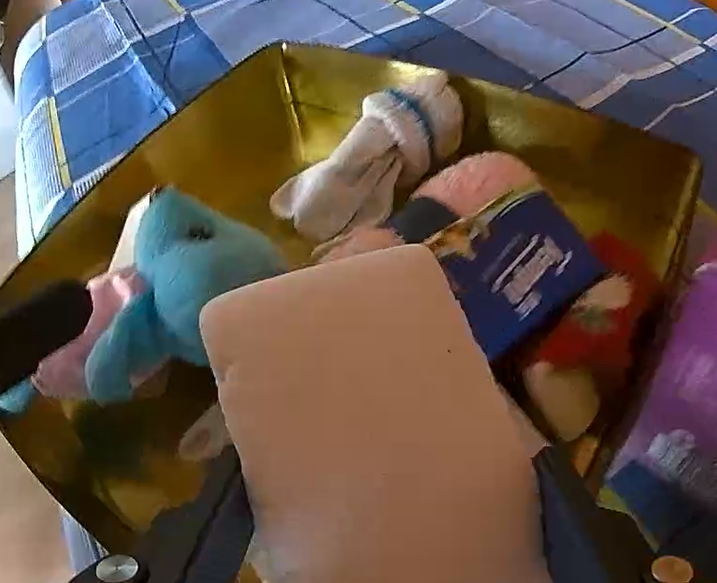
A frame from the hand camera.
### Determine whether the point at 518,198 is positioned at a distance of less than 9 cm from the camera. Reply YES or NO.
NO.

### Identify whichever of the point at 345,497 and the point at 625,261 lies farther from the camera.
The point at 625,261 is the more distant one.

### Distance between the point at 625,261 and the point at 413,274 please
Estimated: 14.0 cm.

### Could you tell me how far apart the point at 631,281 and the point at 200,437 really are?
~18.5 cm

